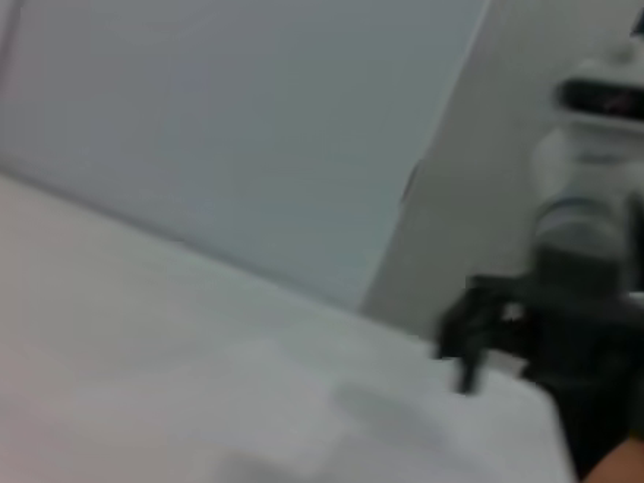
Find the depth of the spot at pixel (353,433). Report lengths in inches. 25 inches
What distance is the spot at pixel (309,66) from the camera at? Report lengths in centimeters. 80 centimeters
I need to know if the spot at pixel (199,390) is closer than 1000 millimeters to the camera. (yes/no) yes
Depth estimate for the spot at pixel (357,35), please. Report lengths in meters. 0.79 meters
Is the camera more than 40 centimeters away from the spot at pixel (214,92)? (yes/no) yes
